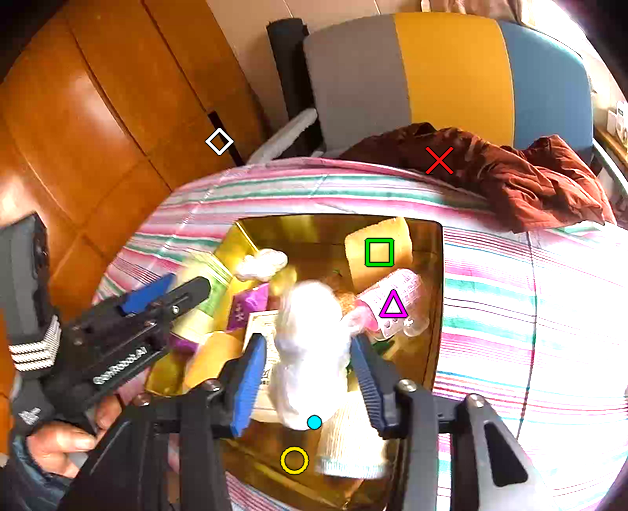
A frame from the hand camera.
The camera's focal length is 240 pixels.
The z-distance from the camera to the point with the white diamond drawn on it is 39.5 inches.
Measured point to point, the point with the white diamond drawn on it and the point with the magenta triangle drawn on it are 46.2 inches apart.
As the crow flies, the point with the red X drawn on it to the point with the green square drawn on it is 8.9 inches.
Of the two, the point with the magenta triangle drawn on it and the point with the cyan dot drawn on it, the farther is the point with the magenta triangle drawn on it.
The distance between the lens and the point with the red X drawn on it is 12.1 inches.
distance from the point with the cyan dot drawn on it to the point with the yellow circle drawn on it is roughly 4.5 inches
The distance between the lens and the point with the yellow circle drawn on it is 7.0 inches.
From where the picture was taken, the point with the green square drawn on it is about 8.7 inches away.
